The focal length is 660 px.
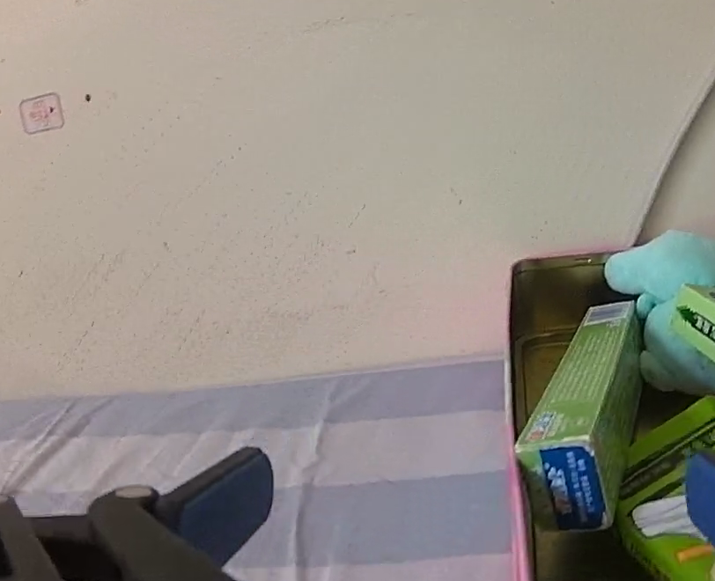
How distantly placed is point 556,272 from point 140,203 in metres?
0.283

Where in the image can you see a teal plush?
[674, 272]

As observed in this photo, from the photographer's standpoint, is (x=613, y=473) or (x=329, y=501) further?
(x=329, y=501)

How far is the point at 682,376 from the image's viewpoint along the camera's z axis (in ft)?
1.108

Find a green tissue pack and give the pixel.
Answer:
(679,511)

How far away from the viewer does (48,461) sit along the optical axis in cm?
41.1

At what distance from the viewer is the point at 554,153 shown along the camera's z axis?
397mm

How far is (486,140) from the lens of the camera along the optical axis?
1.304 feet

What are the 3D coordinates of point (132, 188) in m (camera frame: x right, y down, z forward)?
(-0.153, -0.067, 0.422)

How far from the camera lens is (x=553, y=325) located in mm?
434

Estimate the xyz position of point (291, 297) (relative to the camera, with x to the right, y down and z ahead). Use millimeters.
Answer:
(-46, 5, 451)

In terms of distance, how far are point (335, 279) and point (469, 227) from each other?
0.096m

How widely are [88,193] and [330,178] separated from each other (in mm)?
171

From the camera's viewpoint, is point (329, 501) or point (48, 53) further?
point (48, 53)

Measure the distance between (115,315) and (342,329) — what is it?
0.170 meters

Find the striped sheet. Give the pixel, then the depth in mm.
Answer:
(52, 456), 417 mm

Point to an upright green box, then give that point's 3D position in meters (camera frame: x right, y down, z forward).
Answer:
(586, 413), at (0.089, 0.049, 0.244)

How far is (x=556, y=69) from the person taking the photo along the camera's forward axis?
37.5cm

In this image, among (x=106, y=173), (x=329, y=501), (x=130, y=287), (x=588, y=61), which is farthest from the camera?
(x=130, y=287)

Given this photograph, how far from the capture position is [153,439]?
0.422 meters

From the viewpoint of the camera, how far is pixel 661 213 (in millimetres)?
409
